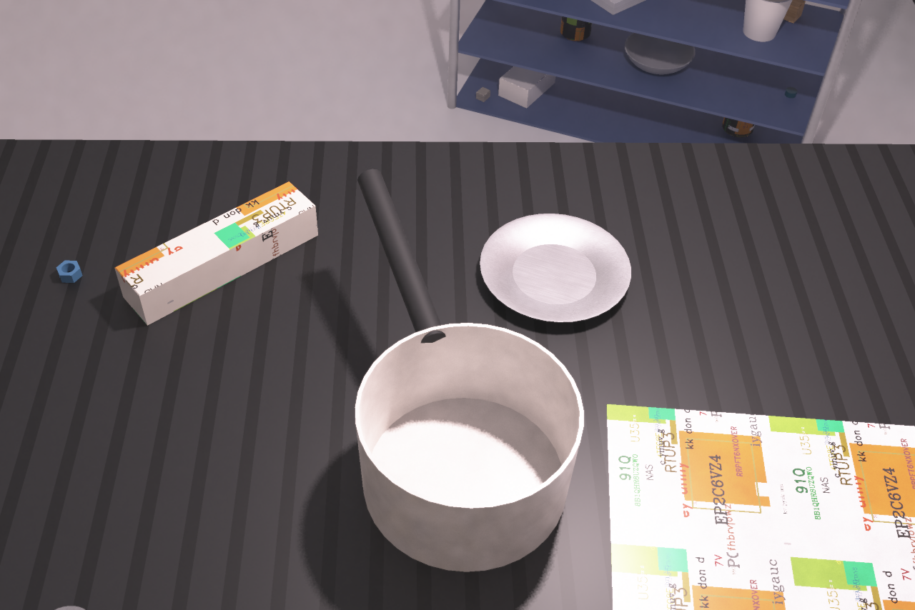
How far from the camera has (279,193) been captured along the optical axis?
103.5cm

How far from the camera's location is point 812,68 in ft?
6.521

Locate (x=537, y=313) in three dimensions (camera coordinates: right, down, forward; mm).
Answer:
(73, 7, 978)

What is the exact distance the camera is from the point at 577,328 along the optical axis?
3.230ft

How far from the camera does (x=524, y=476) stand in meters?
0.871

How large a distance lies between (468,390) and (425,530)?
0.542 feet

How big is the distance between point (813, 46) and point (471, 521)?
157.3 cm

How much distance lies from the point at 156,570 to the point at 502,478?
275mm

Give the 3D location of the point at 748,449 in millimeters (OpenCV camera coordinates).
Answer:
(242, 121, 900)

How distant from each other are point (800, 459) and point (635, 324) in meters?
0.190

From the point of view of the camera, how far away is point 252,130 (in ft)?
7.446

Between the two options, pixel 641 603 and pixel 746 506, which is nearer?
pixel 641 603

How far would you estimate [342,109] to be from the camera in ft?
7.630

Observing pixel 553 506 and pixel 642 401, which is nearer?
pixel 553 506

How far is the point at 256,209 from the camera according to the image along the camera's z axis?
101.9 centimetres

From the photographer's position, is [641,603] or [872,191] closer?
[641,603]

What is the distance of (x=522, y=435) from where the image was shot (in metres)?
0.898
